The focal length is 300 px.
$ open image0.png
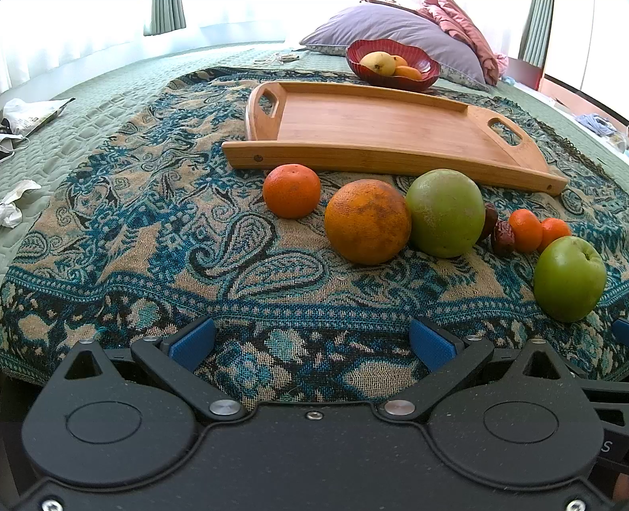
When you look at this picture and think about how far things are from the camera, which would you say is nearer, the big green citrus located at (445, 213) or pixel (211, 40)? The big green citrus located at (445, 213).
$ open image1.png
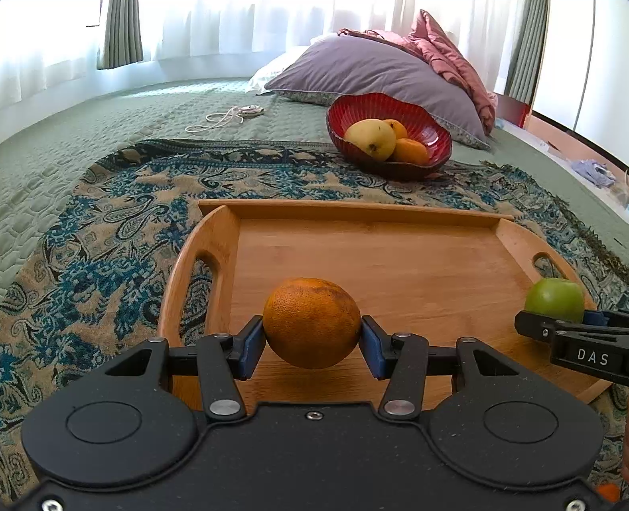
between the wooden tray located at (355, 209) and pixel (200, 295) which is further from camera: The wooden tray located at (355, 209).
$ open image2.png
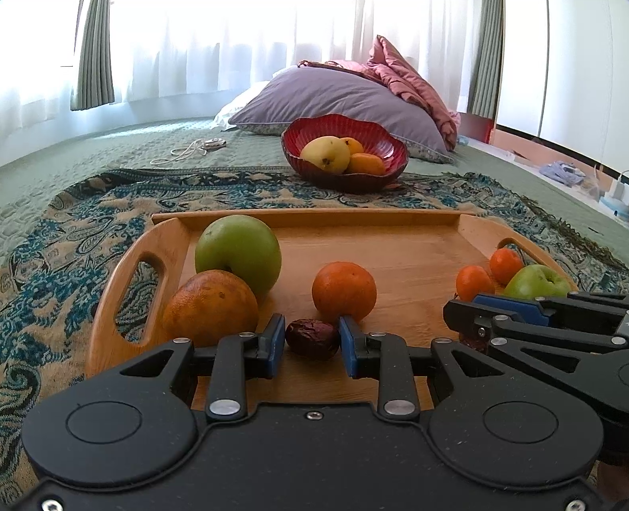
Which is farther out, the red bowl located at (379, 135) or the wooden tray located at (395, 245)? The red bowl.
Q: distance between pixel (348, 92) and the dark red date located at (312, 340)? Around 0.869 m.
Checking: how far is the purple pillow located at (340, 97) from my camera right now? Around 0.805 m.
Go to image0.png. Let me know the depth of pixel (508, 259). Around 0.185 m.
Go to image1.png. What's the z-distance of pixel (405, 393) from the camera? Around 0.067 m.
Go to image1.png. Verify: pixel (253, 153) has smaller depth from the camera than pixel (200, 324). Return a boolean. False
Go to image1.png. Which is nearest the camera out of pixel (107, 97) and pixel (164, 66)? Pixel (107, 97).
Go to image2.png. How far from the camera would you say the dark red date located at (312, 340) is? Around 0.139 m.
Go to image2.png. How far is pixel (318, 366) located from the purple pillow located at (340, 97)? Around 0.842 m.
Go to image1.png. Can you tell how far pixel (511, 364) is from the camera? Around 0.072 m.
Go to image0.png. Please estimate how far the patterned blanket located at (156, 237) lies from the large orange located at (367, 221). Around 0.136 m.
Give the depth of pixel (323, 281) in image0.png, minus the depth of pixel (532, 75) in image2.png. -0.819 m.
